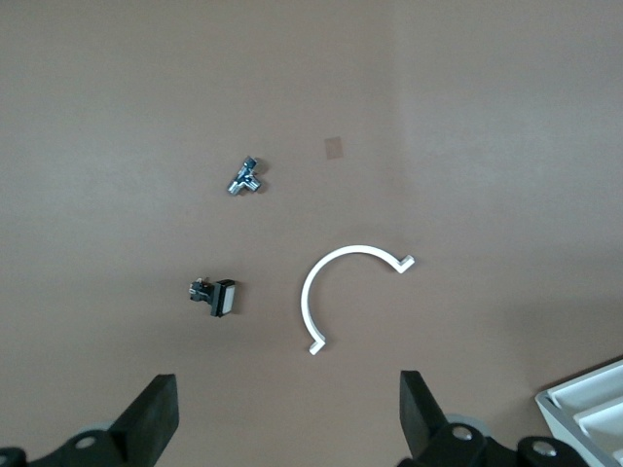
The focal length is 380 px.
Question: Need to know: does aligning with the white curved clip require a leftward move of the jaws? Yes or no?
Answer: no

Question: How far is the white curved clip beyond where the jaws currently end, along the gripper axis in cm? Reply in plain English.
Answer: The axial distance from the jaws to the white curved clip is 36.3 cm.

